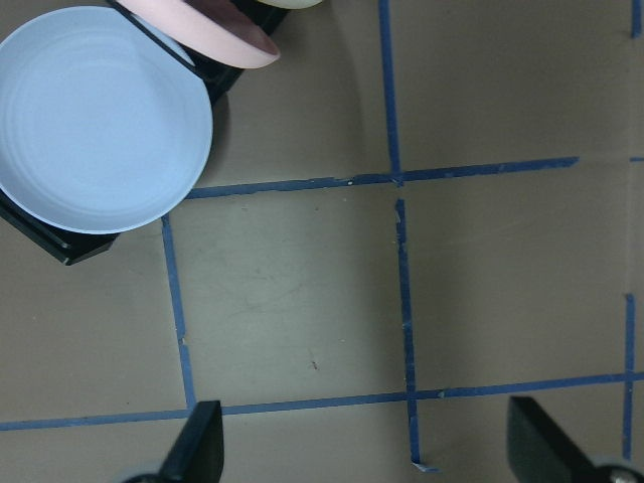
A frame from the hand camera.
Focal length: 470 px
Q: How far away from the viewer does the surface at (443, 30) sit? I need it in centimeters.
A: 45.0 cm
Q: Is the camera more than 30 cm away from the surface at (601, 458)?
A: yes
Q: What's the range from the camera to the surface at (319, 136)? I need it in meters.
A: 0.466 m
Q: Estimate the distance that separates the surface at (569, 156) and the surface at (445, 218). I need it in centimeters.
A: 13.7 cm
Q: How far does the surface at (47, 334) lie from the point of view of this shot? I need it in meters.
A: 0.496 m
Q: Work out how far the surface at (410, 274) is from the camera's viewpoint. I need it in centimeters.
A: 49.0 cm
